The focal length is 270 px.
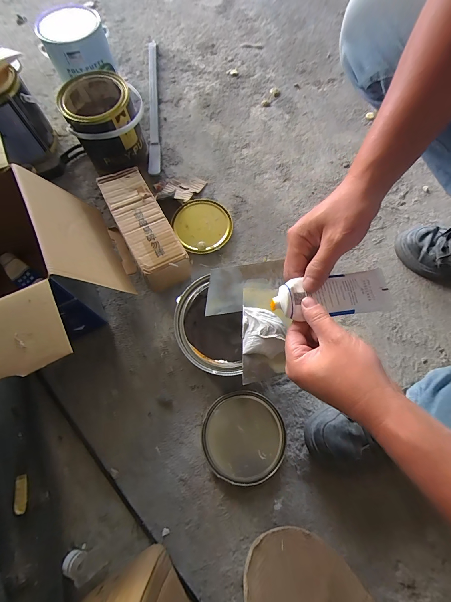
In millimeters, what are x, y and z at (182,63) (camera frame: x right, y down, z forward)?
(-139, -774, 880)

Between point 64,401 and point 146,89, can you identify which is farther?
point 146,89

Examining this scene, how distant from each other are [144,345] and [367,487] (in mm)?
483

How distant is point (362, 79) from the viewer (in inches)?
16.26

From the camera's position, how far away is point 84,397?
518 millimetres

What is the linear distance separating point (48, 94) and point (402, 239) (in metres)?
1.073

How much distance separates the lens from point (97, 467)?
485 millimetres

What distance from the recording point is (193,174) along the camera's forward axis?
0.711 meters

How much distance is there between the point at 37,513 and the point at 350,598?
0.472 m

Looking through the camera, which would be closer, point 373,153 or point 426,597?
point 373,153

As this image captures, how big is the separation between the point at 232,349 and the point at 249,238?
0.267 m

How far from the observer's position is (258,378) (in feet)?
1.257

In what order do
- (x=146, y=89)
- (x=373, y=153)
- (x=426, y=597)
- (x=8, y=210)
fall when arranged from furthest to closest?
(x=146, y=89) > (x=8, y=210) > (x=426, y=597) > (x=373, y=153)

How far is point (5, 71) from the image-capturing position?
23.12 inches

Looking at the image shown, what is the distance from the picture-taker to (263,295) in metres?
0.419

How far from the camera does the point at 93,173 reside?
0.710 meters

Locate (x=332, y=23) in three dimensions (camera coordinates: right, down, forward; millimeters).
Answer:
(373, -969, 946)

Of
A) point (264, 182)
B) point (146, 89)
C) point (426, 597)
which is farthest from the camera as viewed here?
point (146, 89)

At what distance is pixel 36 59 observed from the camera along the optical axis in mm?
877

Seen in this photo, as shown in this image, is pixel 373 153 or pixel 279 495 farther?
pixel 279 495

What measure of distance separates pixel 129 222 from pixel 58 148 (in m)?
0.416

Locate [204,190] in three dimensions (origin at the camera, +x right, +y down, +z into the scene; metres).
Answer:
(-0.053, -0.281, 0.686)

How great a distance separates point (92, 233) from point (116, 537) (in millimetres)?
541
